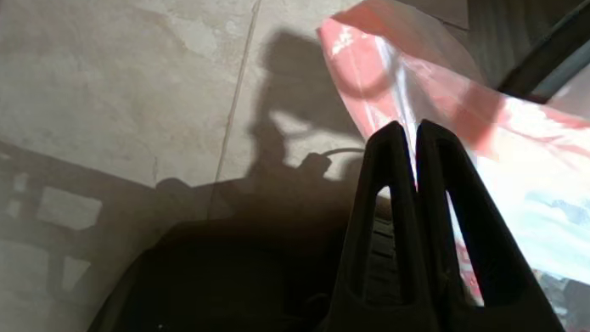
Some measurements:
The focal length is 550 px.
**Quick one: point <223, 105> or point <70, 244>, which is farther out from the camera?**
point <70, 244>

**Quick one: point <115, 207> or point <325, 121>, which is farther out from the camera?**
point <115, 207>

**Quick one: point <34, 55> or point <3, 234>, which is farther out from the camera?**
point <3, 234>

